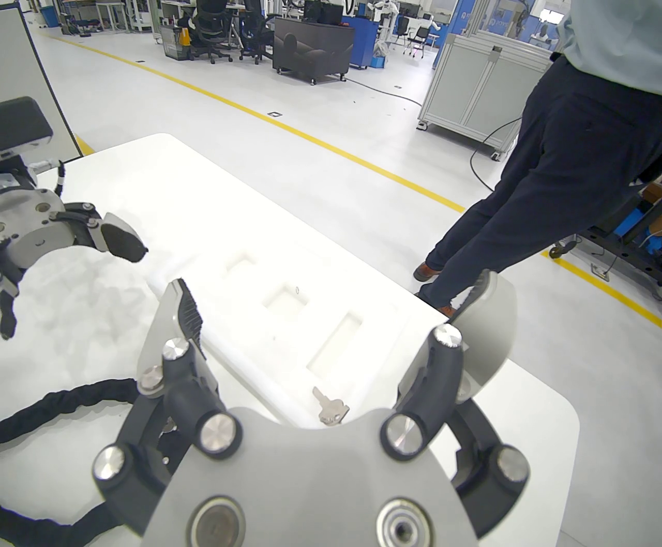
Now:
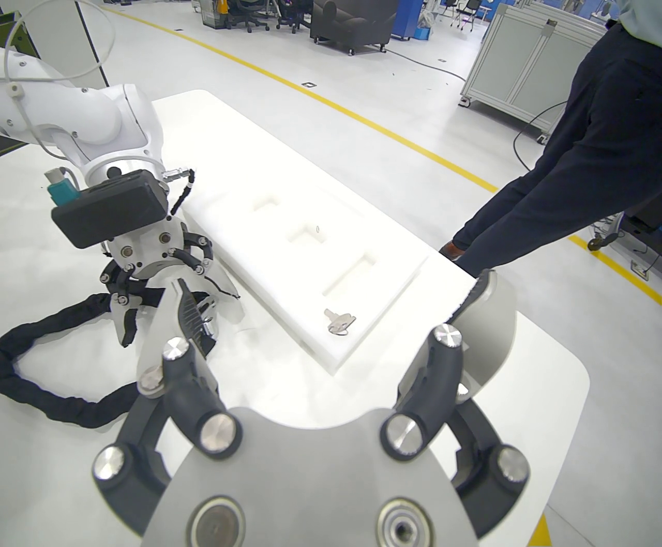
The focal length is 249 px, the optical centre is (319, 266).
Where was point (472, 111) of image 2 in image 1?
[430, 134]
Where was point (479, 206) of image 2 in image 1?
[446, 228]
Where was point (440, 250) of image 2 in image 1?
[416, 276]
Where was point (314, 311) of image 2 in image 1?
[302, 391]
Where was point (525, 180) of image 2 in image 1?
[487, 203]
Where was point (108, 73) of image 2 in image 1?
[64, 107]
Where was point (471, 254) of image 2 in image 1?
[445, 277]
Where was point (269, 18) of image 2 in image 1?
[231, 49]
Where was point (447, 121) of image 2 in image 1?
[408, 144]
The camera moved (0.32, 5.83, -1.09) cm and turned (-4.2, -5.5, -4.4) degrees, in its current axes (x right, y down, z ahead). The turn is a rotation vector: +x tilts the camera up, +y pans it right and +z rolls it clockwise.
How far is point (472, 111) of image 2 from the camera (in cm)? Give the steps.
Same point in image 1: (430, 134)
Lens distortion: too large to triangulate
Estimated depth ≈ 231.6 cm
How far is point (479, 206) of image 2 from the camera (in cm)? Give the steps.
Same point in image 1: (446, 228)
Lens distortion: too large to triangulate
Estimated depth ≈ 145.4 cm
